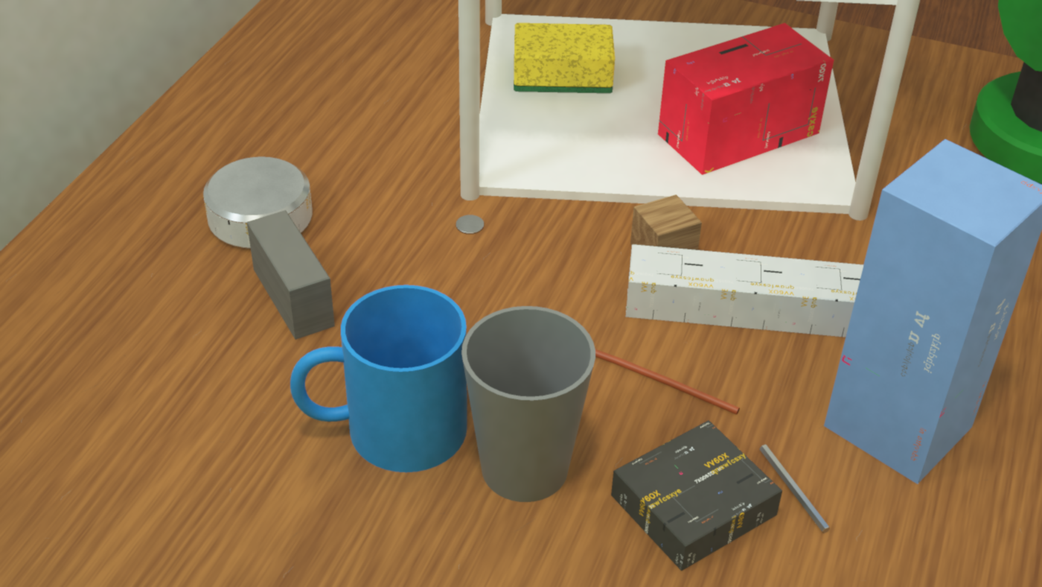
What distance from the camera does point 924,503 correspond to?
93.4cm

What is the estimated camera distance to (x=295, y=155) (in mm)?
1208

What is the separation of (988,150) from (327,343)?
60.4 cm

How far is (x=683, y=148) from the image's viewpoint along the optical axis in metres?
1.195

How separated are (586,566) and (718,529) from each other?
0.289 ft

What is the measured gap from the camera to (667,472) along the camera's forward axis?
91.4 cm

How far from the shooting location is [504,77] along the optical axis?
1290mm

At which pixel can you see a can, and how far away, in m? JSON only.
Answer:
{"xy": [254, 197], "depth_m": 1.108}

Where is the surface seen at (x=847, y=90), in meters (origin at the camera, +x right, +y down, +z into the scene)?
(0.306, -0.190, 1.301)

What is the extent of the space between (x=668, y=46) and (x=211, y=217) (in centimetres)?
48.4

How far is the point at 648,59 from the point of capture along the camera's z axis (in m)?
1.316

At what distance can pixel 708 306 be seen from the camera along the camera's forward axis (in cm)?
104.6

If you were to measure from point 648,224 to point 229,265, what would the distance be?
333 millimetres

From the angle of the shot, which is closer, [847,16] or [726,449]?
[726,449]

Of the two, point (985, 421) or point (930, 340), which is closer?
point (930, 340)

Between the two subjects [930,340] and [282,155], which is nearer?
[930,340]

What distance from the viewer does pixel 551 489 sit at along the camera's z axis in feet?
3.039

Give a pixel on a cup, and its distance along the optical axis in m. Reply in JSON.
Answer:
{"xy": [527, 425], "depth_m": 0.863}

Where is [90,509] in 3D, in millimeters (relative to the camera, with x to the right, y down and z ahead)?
(-285, 143, 916)
